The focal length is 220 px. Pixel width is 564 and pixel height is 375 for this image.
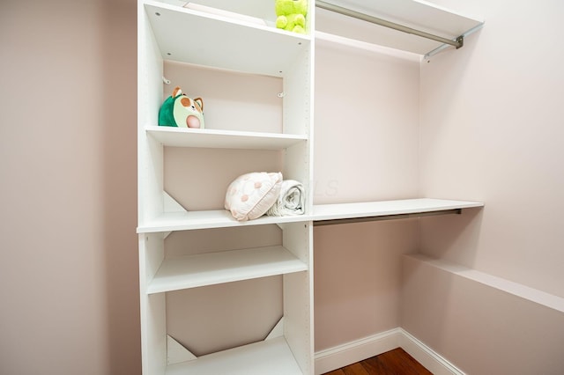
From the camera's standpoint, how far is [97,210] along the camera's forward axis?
986mm

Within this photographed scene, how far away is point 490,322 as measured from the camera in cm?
111

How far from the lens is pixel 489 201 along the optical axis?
1.22 meters

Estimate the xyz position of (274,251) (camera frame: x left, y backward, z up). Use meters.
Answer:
(0.04, -1.15, -0.34)

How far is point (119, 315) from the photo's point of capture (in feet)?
3.36

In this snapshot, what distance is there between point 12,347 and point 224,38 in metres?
1.58

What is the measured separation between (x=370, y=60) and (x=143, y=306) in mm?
1825

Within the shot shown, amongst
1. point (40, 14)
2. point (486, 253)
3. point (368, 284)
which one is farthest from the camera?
point (368, 284)

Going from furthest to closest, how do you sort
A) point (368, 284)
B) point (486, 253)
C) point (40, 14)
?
1. point (368, 284)
2. point (486, 253)
3. point (40, 14)

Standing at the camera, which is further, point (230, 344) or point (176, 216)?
point (230, 344)

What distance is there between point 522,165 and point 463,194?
315 mm

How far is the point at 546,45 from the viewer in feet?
3.28

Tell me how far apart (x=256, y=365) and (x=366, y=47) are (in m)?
1.98

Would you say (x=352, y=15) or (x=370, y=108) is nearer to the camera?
(x=352, y=15)

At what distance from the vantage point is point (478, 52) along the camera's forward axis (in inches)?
49.6

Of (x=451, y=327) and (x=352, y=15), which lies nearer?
(x=352, y=15)

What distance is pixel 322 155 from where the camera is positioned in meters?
1.37

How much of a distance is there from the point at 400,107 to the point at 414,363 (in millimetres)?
1755

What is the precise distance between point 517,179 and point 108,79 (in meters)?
2.05

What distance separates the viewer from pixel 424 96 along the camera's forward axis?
1.58 m

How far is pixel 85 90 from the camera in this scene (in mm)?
956

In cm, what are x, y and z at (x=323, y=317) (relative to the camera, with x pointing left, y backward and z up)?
(-27, -138, -83)

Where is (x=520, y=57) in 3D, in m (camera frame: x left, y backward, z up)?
(-1.20, -1.09, 0.66)
